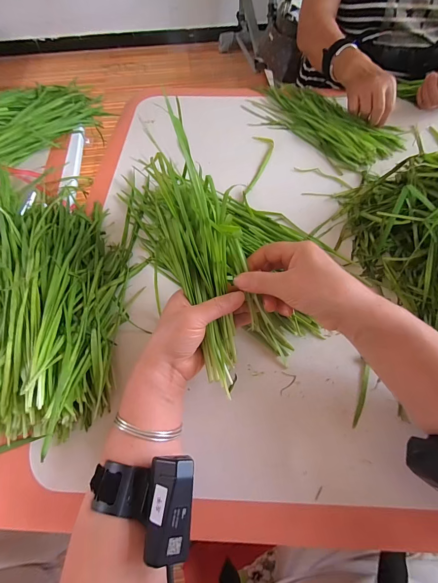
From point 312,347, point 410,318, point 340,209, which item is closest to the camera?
point 410,318

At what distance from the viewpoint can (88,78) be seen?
209.4 cm

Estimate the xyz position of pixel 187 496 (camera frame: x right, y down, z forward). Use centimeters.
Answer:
(-2.4, 16.1, 23.2)

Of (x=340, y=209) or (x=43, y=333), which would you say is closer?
(x=43, y=333)

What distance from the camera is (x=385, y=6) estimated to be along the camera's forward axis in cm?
62.0

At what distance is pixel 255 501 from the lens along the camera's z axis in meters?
0.305

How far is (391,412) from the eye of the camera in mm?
329

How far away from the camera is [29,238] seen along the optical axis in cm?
38.6

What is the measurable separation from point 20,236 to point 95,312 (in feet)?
0.476

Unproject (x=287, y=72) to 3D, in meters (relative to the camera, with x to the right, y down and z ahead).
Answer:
(0.263, -0.844, 1.140)

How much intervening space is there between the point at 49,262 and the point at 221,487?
329 mm

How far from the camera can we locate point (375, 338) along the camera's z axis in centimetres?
26.2

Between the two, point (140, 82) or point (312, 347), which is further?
point (140, 82)

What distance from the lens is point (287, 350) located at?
14.40 inches

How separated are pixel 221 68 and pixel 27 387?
8.732ft

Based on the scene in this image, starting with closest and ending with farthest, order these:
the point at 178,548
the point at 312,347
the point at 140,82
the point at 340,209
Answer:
the point at 178,548 < the point at 312,347 < the point at 340,209 < the point at 140,82

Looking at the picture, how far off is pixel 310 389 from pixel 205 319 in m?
0.158

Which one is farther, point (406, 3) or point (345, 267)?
point (406, 3)

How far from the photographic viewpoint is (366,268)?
42.2 cm

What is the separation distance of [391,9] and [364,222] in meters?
0.540

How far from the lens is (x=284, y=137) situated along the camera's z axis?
22.52 inches

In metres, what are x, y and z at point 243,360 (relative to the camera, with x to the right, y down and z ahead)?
(0.030, 0.084, 0.363)

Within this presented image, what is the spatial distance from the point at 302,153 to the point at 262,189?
0.121m
